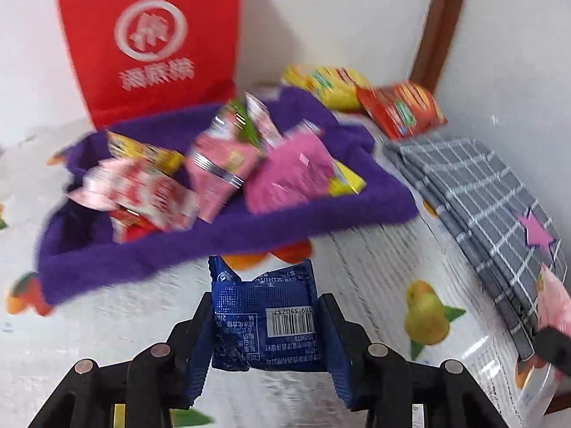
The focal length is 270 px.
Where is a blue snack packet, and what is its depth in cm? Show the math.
Location: (264, 317)
Opposite edges: (213, 314), (315, 314)
Apparent size = 315 - 213 = 102 px
Physical size: about 4.2 cm
Distance = focal length * physical size / apparent size = 270 * 4.2 / 102 = 11.1 cm
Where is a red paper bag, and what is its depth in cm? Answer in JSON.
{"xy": [151, 20], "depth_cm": 21.5}
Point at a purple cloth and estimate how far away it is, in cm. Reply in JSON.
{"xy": [79, 258], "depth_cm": 17.4}
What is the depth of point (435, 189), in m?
0.275
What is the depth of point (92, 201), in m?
0.191
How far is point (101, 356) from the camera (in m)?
0.162
